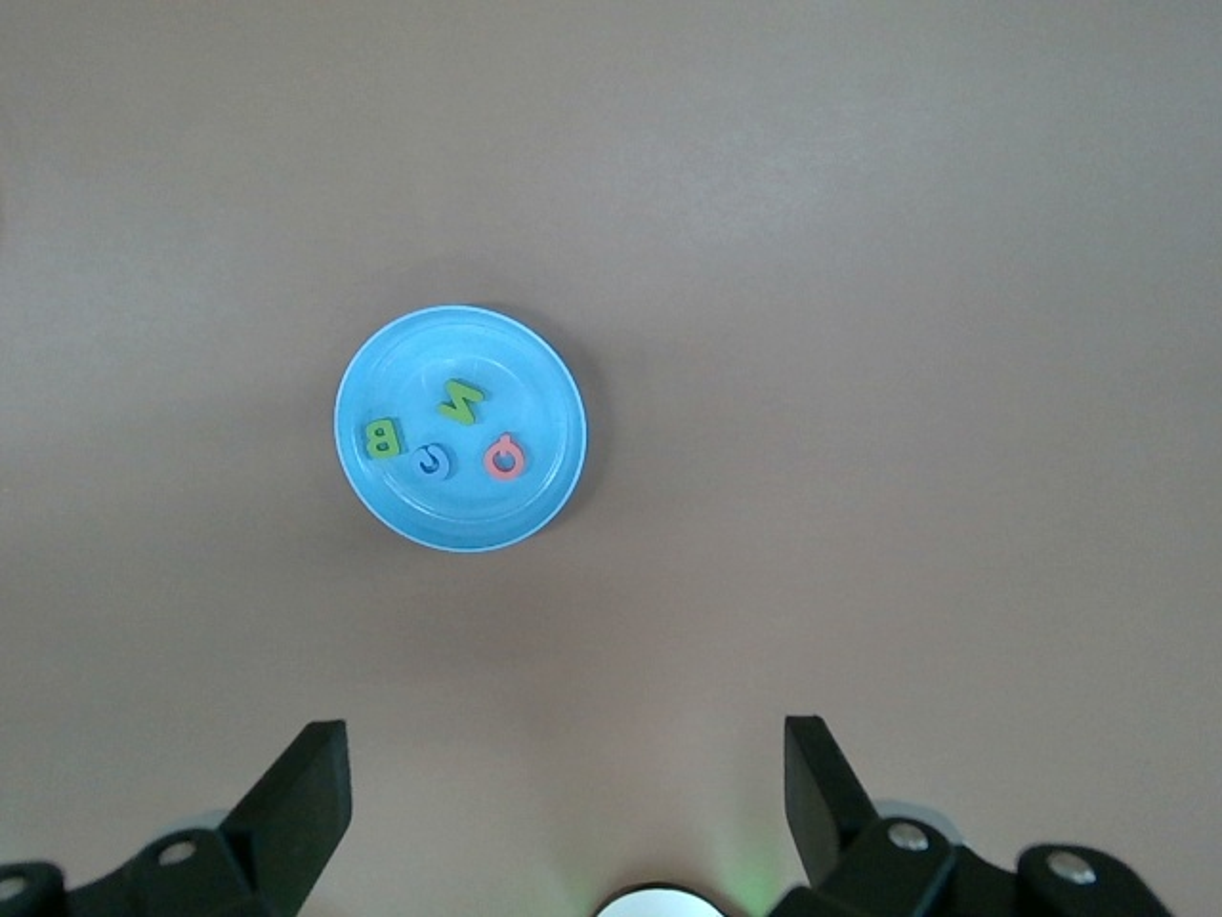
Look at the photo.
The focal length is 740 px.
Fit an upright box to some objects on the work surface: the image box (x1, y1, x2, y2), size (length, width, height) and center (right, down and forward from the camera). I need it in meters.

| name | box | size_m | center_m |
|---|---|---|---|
| blue plate | [334, 306, 586, 552] | [0.194, 0.193, 0.021] | [-0.119, -0.022, 0.595] |

